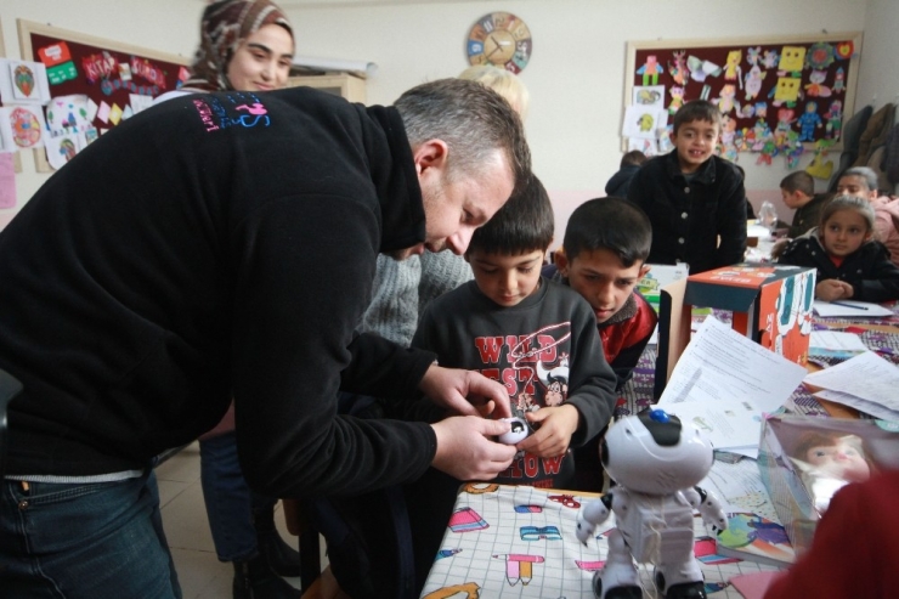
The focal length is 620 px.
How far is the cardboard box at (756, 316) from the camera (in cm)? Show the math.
Edges: (654, 401), (814, 270)
True span ~ 38.8 cm
Span in pixels = sqrt((814 - 654)**2 + (401 - 270)**2) = 207 px
Distance from the camera = focal length * true span / span in pixels = 620 * 38.8 / 207 = 116.2 cm
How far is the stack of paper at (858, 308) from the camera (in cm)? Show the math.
Edges: (813, 310), (892, 311)
True span ~ 23.3 cm
Span in pixels = sqrt((892 - 813)**2 + (311 - 310)**2) = 79 px
Distance from the camera = focal length * true span / span in pixels = 620 * 23.3 / 79 = 182.9 cm
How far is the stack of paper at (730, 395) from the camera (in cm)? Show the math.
Edges: (682, 352), (777, 410)
True span ~ 19.6 cm
Span in pixels = sqrt((777 - 682)**2 + (410 - 352)**2) = 111 px
Distance from the camera = focal length * true span / span in pixels = 620 * 19.6 / 111 = 109.5 cm
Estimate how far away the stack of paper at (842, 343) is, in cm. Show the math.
Edges: (808, 344), (868, 349)
True span ~ 14.4 cm
Span in pixels = sqrt((868 - 808)**2 + (349 - 344)**2) = 60 px
Distance from the camera = focal length * true span / span in pixels = 620 * 14.4 / 60 = 148.8 cm
